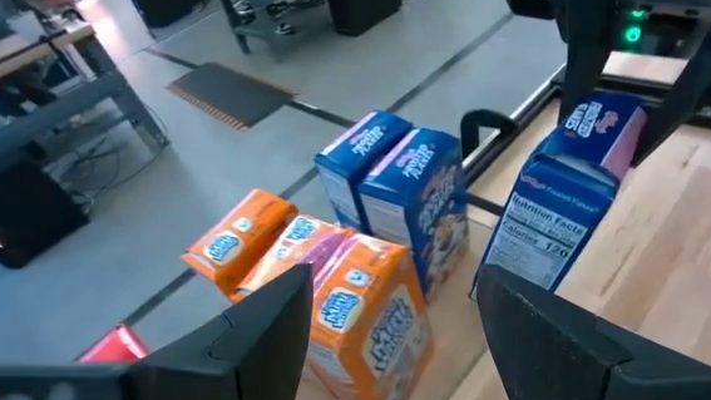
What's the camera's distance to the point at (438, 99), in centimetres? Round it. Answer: I'd estimate 248 centimetres.
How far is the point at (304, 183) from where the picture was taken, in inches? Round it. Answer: Roughly 86 inches.
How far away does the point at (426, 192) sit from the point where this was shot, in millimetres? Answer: Its depth is about 274 millimetres.
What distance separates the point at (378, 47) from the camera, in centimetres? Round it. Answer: Looks like 327 centimetres.
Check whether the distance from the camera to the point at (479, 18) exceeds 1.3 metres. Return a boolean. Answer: true
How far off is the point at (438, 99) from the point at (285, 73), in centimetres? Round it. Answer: 143 centimetres
